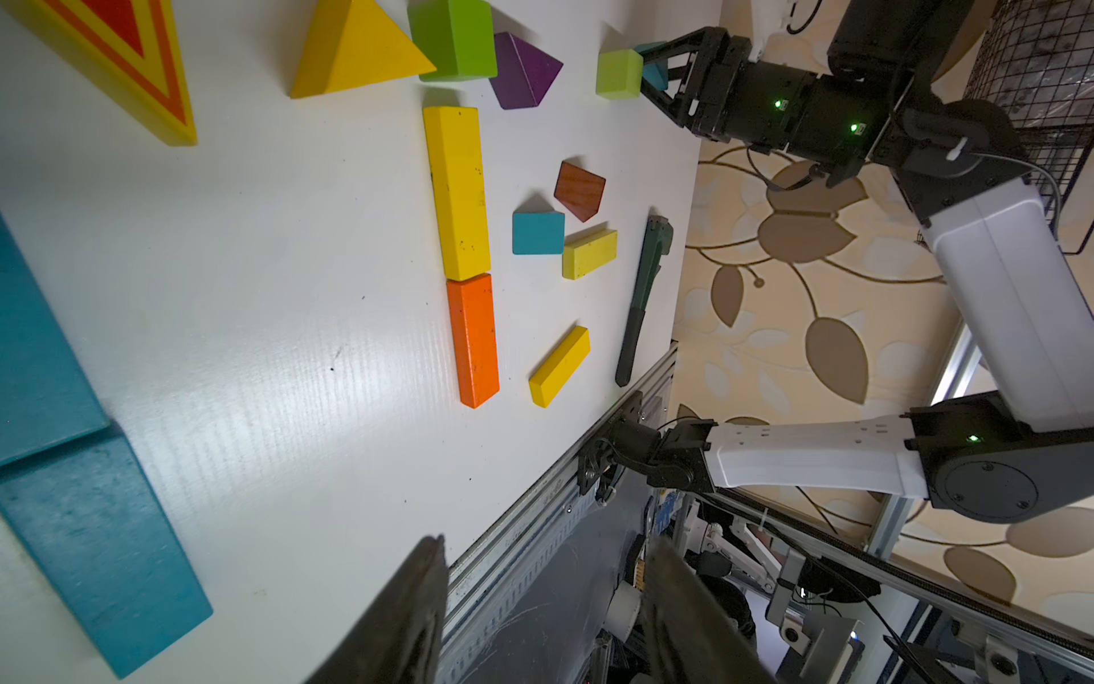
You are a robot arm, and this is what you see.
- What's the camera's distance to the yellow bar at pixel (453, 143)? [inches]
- 8.4 in
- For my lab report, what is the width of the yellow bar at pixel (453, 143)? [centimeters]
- 3.0 cm
